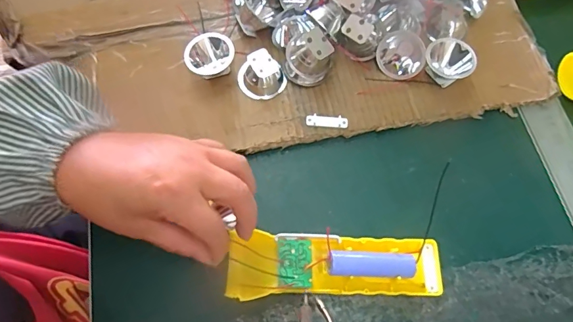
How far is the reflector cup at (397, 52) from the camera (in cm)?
38.0
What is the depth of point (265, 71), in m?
0.36
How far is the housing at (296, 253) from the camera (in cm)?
30.6
